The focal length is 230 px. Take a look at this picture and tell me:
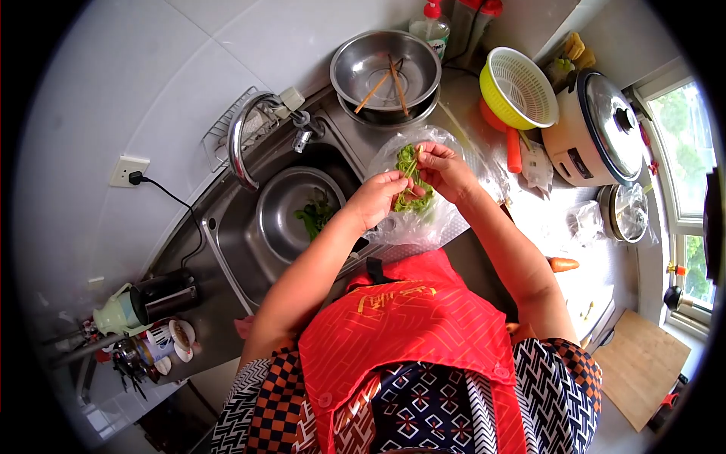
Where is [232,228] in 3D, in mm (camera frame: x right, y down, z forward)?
(-479, 7, 719)

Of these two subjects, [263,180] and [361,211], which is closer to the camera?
[361,211]

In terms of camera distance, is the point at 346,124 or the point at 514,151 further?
the point at 346,124

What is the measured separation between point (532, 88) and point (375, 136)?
1.547 feet

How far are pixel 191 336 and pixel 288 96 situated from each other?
904 millimetres

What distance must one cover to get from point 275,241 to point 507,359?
735mm

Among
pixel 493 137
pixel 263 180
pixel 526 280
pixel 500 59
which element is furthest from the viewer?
pixel 263 180

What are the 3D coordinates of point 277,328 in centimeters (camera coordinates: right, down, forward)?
(-12.5, 13.9, 27.9)

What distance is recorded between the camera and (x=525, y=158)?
50.1 cm

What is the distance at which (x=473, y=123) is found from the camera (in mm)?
538

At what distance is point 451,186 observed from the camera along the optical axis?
36.7 cm

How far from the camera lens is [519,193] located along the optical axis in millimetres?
528

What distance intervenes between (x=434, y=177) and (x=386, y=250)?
9.02 inches

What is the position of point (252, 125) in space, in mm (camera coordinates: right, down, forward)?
(-220, -191, 372)

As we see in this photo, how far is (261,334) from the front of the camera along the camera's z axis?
0.27 meters

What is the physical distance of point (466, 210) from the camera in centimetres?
37.2

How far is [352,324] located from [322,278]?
0.367 feet

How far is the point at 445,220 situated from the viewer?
1.502 feet

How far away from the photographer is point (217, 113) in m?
0.37

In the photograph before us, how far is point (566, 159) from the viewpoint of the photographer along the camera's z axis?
41.1cm

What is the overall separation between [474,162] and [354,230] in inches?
14.68

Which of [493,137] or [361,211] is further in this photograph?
[493,137]

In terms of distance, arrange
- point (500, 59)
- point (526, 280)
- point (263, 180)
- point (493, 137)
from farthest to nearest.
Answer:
1. point (263, 180)
2. point (493, 137)
3. point (500, 59)
4. point (526, 280)
